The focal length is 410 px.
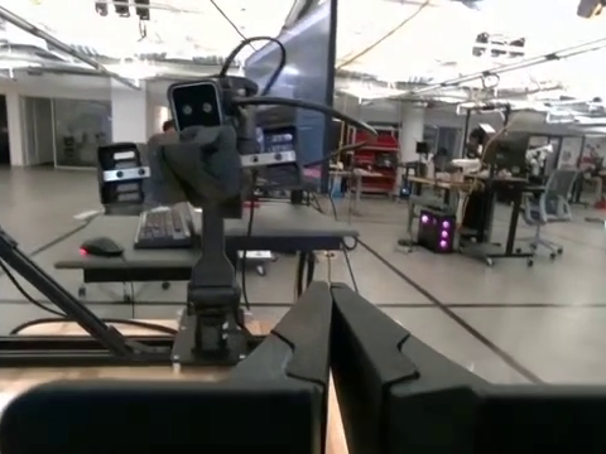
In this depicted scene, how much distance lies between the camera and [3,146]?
512.7 cm

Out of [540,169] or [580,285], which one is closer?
[580,285]

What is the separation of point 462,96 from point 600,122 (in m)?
1.891

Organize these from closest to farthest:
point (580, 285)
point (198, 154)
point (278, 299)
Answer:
point (198, 154) < point (278, 299) < point (580, 285)

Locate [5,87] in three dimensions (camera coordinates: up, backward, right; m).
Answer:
(1.713, -4.885, -3.651)

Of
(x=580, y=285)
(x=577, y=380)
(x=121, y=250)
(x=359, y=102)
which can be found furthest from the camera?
(x=359, y=102)

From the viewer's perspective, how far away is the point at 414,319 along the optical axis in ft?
10.074

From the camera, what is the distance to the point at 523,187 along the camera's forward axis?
4471 millimetres

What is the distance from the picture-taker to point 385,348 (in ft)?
0.227

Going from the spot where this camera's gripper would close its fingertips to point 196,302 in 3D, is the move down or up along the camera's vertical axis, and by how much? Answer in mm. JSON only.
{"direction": "down", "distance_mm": 103}

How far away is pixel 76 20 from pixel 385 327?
568.3 centimetres

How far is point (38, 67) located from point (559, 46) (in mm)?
6233

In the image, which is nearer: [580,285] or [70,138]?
[580,285]

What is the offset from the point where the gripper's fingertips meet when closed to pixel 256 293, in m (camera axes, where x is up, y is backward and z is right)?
(-0.515, -3.187, -0.381)

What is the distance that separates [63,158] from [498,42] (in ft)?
18.831

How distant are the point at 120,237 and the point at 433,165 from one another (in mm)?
4784

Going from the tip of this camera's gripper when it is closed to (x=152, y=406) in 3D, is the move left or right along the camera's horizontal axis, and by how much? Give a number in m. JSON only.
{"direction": "left", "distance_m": 0.020}

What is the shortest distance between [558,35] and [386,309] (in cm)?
404.4

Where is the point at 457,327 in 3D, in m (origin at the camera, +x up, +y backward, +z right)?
(-0.724, -2.981, 1.114)

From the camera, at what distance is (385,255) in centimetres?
457.4

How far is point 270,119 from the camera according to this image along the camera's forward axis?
369 mm

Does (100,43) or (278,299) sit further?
(100,43)

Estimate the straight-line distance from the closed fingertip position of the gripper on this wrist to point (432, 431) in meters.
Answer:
0.063

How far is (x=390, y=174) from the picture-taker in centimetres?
580.9

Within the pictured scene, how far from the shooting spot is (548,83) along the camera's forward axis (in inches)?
212.16

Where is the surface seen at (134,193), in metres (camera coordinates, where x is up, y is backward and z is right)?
(0.030, -0.364, -0.152)

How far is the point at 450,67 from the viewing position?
5369 mm
